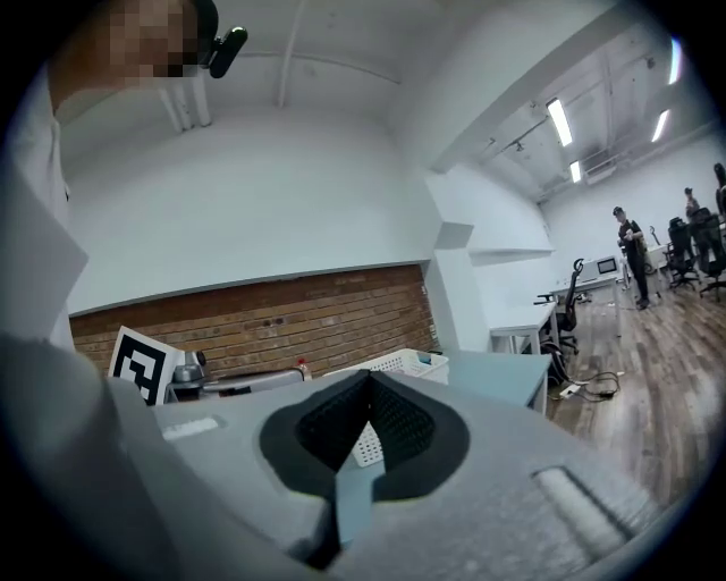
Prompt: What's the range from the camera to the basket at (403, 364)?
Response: about 25.7 in

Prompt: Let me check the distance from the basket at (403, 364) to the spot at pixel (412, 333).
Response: about 22.1 in

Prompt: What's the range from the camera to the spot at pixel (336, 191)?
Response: about 41.0 in

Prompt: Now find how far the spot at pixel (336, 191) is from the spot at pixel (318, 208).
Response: about 7.7 in

